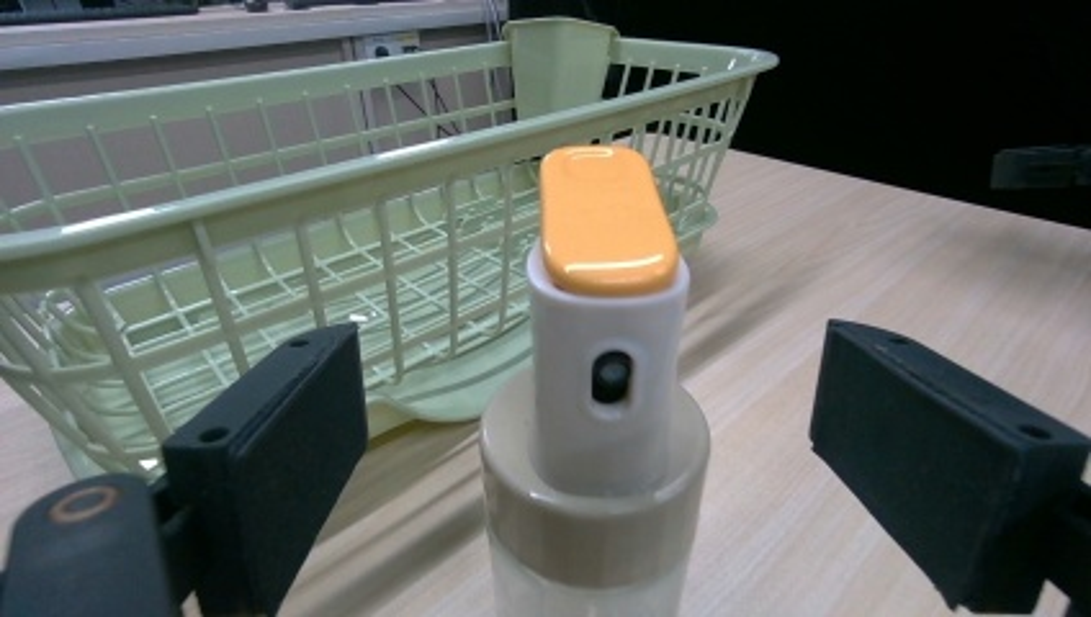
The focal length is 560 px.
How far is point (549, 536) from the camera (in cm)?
13.1
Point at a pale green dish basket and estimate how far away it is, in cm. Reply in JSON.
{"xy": [243, 212], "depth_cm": 16.6}
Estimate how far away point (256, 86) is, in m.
0.348
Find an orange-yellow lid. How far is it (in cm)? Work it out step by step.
Location: (608, 235)
Edges: (544, 221), (667, 221)
Size in the image = 667 - 544 = 123 px
Real size ≈ 2.5 cm
Distance = focal length * real size / size in the image = 560 * 2.5 / 123 = 11.4 cm
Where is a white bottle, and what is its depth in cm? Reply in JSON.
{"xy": [593, 422], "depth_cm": 11.6}
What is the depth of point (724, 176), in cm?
62.5
